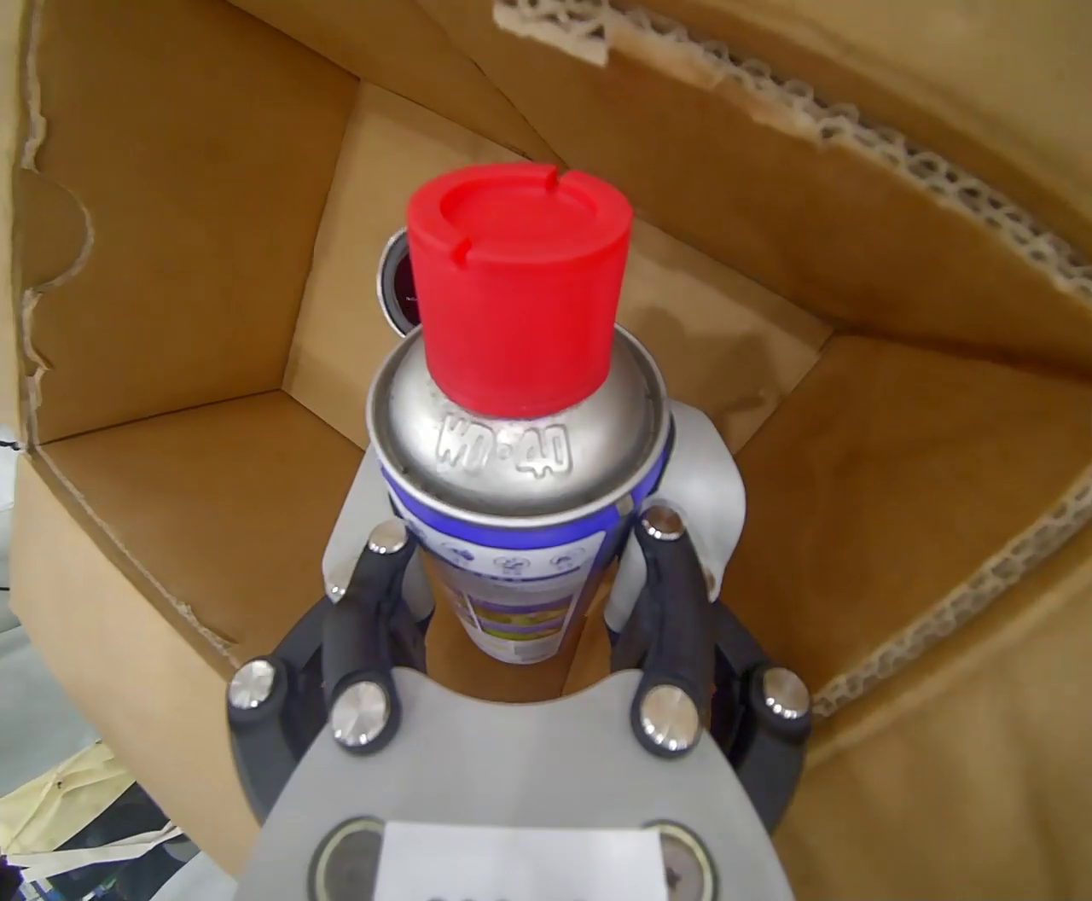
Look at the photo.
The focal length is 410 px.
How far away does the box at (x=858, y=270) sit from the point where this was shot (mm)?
89 mm
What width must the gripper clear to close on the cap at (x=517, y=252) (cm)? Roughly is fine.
3 cm
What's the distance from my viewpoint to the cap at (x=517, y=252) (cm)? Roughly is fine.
5 cm
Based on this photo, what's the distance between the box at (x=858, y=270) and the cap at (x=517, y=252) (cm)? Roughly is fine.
9 cm
